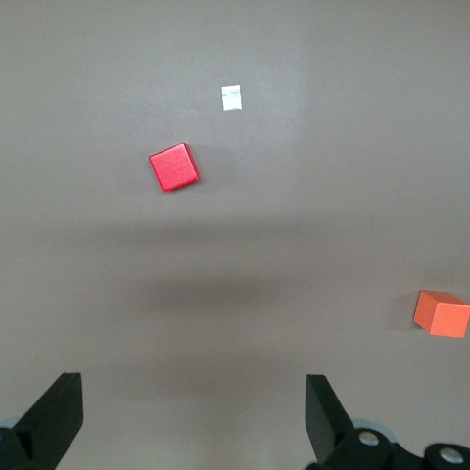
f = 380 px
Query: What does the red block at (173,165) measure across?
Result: 51 millimeters
